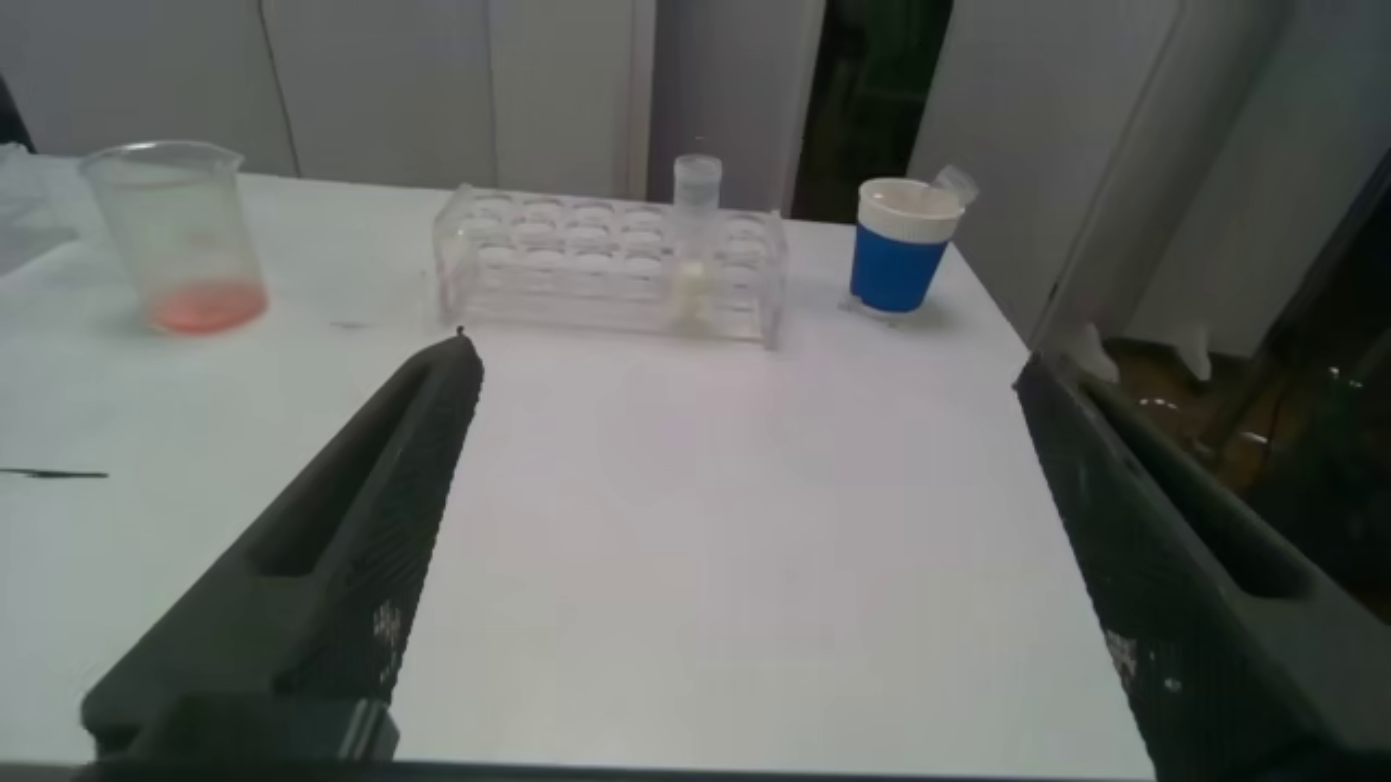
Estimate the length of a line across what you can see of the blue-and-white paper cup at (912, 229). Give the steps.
Real size ≈ 10.1 cm
Opposite edges: (904, 311), (917, 181)
Size in the image = √((917 − 904)² + (311 − 181)²) = 131 px
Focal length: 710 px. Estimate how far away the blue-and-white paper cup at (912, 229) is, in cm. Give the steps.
Depth = focal length × real size ÷ size in the image = 710 × 10.1 ÷ 131 = 54.7 cm
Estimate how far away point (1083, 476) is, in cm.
10.1
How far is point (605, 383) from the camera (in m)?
0.456
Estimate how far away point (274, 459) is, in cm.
37.7
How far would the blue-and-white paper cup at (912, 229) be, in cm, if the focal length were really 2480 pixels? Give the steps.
Depth = focal length × real size ÷ size in the image = 2480 × 10.1 ÷ 131 = 191.2 cm
